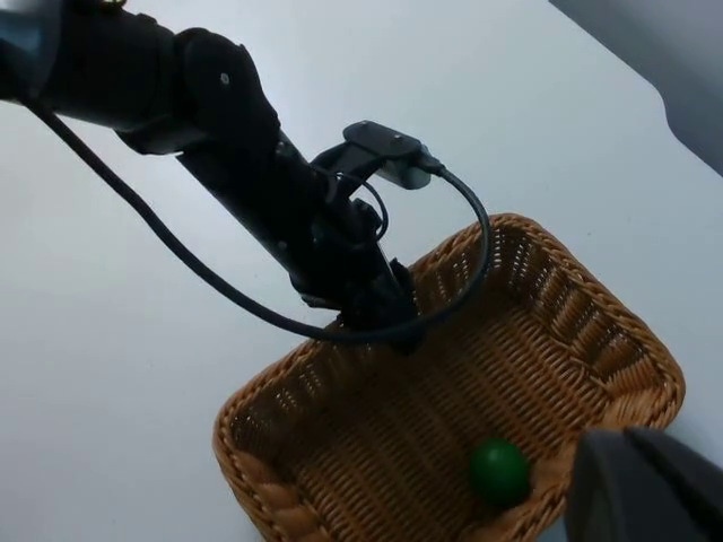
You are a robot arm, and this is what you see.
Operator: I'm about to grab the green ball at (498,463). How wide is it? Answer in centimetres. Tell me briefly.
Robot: The green ball at (498,463) measures 4.0 cm across.
